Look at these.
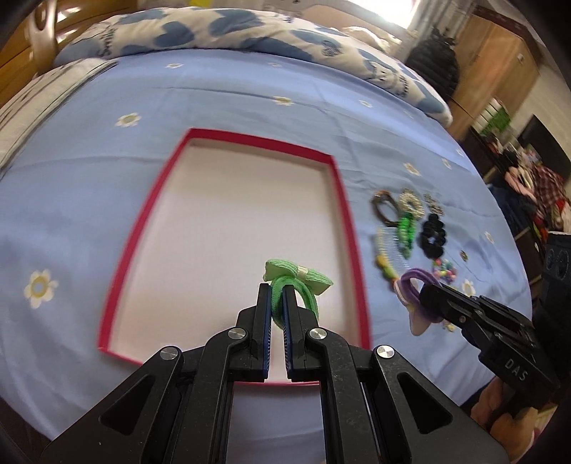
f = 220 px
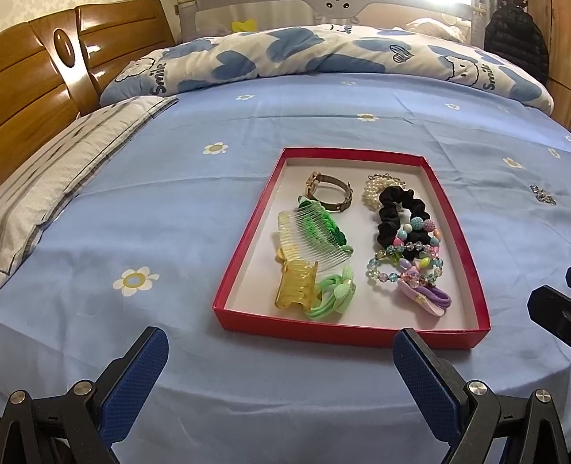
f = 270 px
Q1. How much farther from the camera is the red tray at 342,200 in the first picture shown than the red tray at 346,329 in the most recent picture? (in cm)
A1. 9.0 cm

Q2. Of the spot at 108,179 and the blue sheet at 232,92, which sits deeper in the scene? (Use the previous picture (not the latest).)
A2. The blue sheet at 232,92

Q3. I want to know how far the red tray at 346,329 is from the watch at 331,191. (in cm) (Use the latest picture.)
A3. Around 21.0 cm

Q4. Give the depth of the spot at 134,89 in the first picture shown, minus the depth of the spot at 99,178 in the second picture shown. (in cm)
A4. -11.4 cm

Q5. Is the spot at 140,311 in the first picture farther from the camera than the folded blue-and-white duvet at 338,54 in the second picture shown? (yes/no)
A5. No

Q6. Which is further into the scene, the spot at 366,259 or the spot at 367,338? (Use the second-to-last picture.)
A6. The spot at 366,259

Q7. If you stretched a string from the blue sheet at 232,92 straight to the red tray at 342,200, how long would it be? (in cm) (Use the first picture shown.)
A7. Around 34.2 cm

